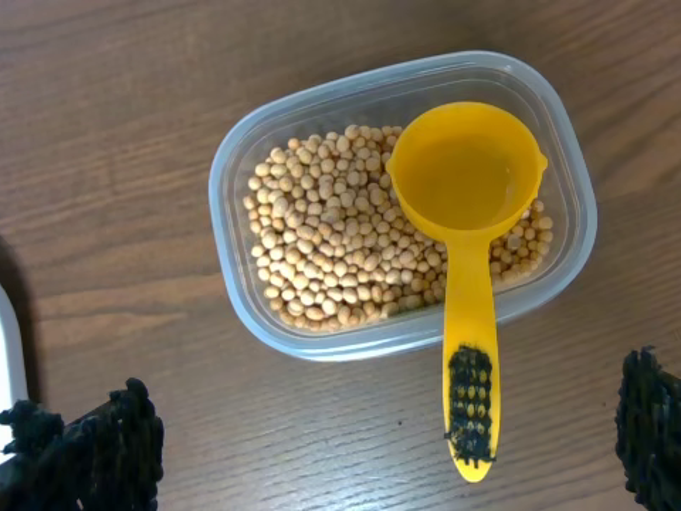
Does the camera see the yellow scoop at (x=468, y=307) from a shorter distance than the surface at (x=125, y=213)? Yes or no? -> yes
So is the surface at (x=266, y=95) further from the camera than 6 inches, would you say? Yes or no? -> yes
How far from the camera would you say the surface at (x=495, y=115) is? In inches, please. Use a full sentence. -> Seen from the camera, the surface at (x=495, y=115) lies at a depth of 8.1 inches.
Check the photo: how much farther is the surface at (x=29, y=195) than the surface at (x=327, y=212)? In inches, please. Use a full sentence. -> The offset in depth of the surface at (x=29, y=195) relative to the surface at (x=327, y=212) is 3.4 inches.
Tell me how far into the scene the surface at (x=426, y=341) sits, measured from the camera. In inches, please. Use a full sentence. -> In this image, the depth of the surface at (x=426, y=341) is roughly 7.4 inches.
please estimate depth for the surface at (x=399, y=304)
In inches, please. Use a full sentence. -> The distance between the lens and the surface at (x=399, y=304) is 8.5 inches.
